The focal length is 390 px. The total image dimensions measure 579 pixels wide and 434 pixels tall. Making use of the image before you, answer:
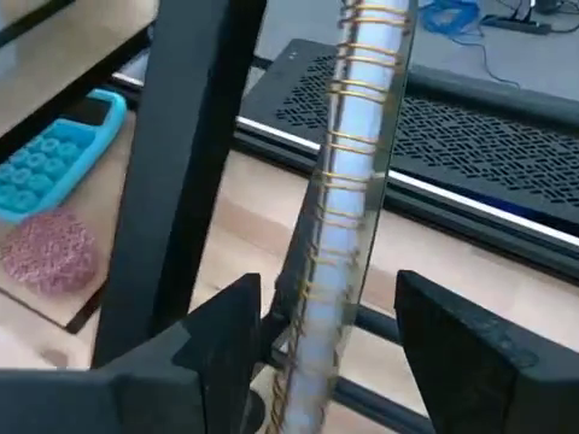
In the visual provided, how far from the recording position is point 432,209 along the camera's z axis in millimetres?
309

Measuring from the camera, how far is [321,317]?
0.08 metres

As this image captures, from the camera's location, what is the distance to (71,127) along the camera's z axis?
0.37m

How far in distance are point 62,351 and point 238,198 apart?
175mm

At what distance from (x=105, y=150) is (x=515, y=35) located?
1.88 meters

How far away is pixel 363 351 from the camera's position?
0.861 ft

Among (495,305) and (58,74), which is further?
(495,305)

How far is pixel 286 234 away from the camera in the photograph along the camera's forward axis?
319mm

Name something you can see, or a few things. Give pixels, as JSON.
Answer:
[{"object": "upright spiral notebook", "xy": [343, 206]}]

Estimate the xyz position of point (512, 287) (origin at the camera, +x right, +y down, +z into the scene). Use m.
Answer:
(0.162, 0.051, 0.282)

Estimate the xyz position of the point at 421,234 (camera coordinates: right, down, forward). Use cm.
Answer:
(10.5, 1.4, 31.1)

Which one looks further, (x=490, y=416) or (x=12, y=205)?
(x=12, y=205)

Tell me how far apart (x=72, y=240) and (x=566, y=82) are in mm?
1793

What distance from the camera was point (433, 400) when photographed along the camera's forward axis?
83 millimetres

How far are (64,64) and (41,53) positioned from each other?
21 mm

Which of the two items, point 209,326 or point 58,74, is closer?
point 209,326

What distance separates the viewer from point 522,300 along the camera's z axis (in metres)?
0.28

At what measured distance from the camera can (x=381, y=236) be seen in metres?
0.31
